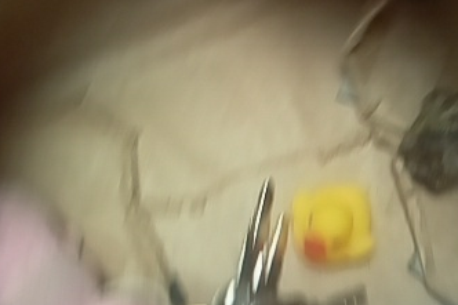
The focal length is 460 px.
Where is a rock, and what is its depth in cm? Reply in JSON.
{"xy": [449, 138], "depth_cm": 16.8}
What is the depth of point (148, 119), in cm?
20.1
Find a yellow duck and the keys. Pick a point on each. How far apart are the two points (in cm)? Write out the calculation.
Yellow duck: at (334, 224), depth ≈ 16.9 cm
Keys: at (249, 297), depth ≈ 18.6 cm
Gap in the image plane ≈ 4.4 cm
Depth gap = 18.6 - 16.9 = 1.7 cm
Distance = √(gap in the image plane² + depth gap²) = √(4.4² + 1.7²) = 4.7 cm
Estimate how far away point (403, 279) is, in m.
0.18
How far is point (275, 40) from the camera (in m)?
0.20
